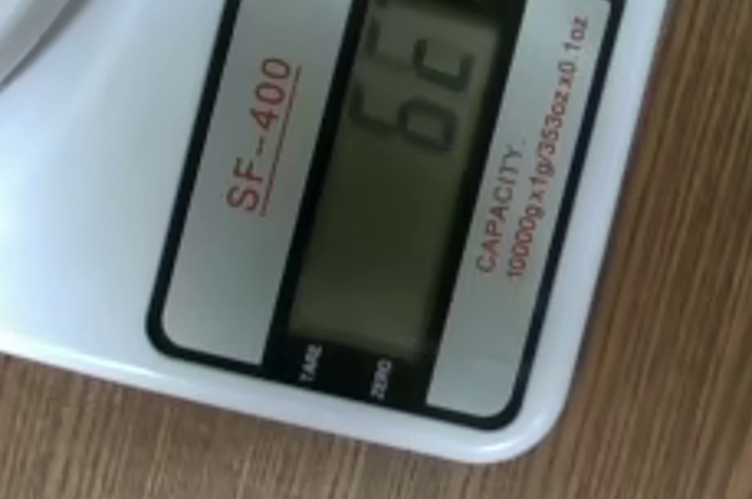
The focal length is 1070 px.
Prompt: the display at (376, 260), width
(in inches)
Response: approximately 0.8in

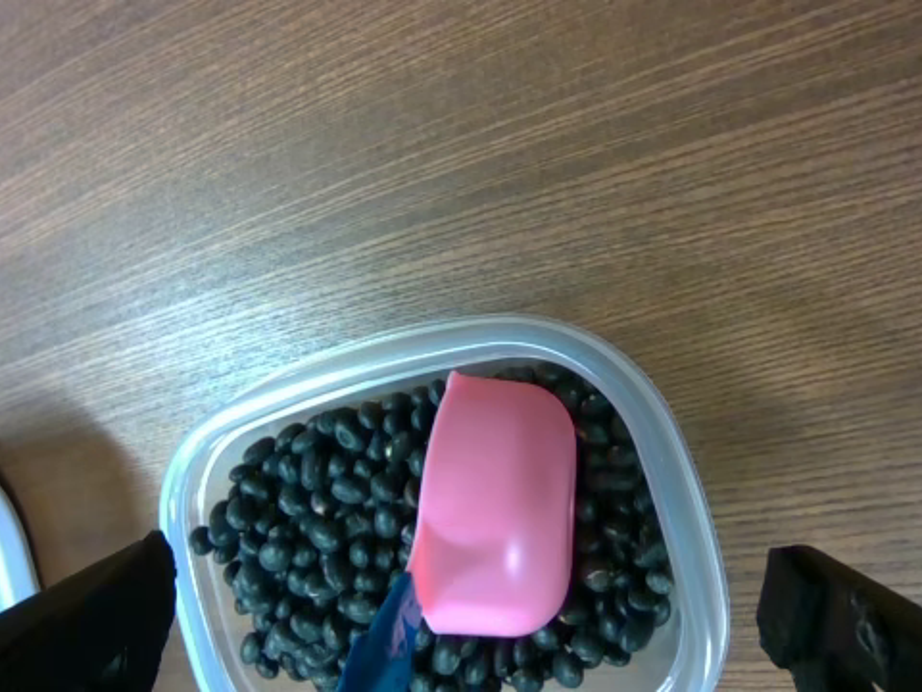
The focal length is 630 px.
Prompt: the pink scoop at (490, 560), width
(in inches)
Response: approximately 1.6in

